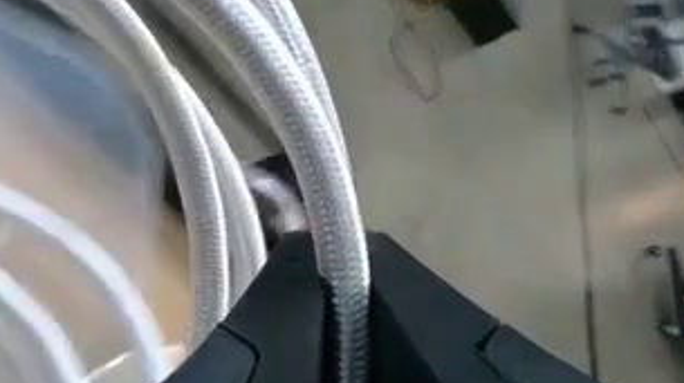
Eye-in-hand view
- estimated depth of the spot at pixel (362, 243): 0.09 m.
- estimated depth of the spot at pixel (474, 70): 2.96 m.
- estimated depth of the spot at pixel (537, 267): 2.76 m.
- estimated depth of the spot at pixel (516, 310): 2.52 m.
- estimated depth of the spot at pixel (196, 164): 0.12 m.
